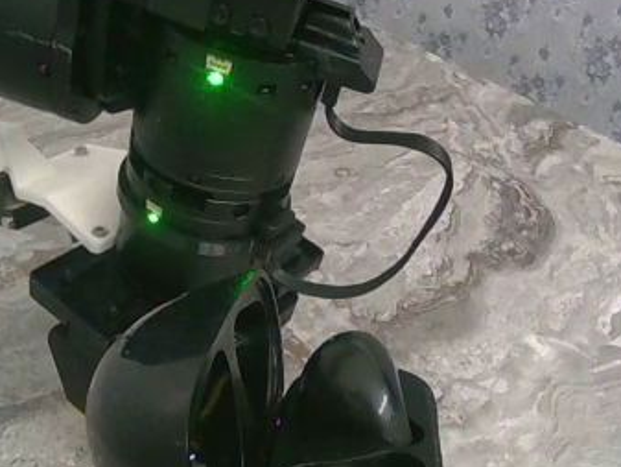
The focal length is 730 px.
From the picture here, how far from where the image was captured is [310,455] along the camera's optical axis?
0.263 ft

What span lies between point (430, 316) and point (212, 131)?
0.256 metres

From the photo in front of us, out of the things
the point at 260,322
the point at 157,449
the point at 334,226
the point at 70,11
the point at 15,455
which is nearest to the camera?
the point at 157,449

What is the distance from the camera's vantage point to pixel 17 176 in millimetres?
291

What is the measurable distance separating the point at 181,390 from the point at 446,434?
1.082 feet

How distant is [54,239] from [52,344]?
0.172 metres

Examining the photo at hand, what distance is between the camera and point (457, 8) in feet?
2.539

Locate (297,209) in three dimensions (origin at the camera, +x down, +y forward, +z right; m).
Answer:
(-0.016, 0.502, -0.009)

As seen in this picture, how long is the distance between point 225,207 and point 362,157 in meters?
0.335

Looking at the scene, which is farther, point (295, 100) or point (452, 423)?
point (452, 423)

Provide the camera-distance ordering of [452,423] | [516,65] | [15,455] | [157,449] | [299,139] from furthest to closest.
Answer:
[516,65] → [452,423] → [15,455] → [299,139] → [157,449]

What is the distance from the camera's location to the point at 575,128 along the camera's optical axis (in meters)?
0.642

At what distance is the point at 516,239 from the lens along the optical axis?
0.508 meters

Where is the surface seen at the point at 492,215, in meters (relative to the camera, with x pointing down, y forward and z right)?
(-0.013, 0.526, 0.133)

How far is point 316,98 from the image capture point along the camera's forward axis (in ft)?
0.741

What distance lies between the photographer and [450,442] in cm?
36.8

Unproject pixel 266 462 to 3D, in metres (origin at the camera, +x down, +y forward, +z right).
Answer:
(0.026, 0.080, -0.005)

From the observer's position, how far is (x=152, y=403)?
6.6 centimetres

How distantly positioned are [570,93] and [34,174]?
58.6cm

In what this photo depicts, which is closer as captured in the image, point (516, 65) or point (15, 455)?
point (15, 455)

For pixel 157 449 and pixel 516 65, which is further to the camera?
pixel 516 65

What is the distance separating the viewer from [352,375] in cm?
8.6

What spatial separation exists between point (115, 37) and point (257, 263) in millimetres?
89
